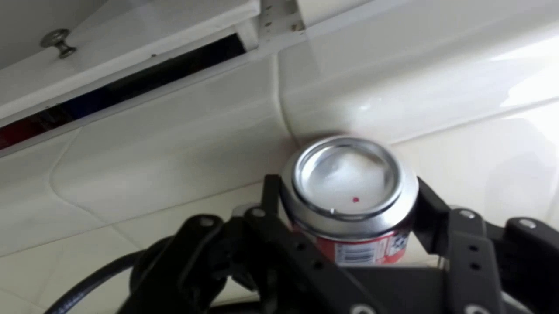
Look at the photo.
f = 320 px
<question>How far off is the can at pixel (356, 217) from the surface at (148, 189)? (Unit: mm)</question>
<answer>135 mm</answer>
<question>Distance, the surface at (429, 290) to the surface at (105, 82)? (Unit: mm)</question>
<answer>255 mm</answer>
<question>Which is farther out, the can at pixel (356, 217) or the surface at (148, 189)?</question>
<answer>the surface at (148, 189)</answer>
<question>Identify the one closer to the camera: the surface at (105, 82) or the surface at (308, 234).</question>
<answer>the surface at (308, 234)</answer>
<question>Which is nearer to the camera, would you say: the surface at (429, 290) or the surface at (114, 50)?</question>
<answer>the surface at (429, 290)</answer>
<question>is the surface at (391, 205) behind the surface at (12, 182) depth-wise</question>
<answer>no</answer>
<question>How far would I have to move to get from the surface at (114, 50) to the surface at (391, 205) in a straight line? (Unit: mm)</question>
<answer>234 mm</answer>
